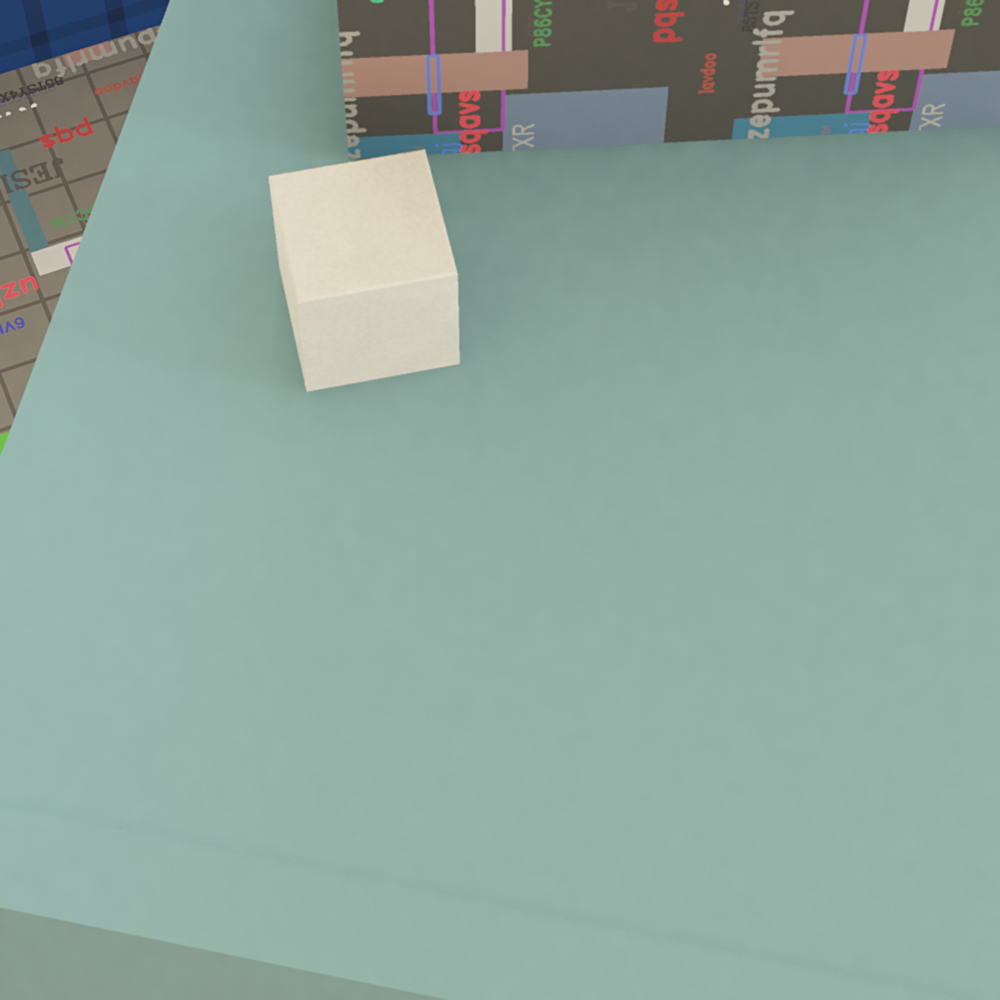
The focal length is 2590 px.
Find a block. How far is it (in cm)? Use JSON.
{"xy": [366, 269], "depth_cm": 39.7}
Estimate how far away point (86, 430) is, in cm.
41.1
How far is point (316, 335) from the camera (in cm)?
40.2
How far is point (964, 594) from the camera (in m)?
0.396
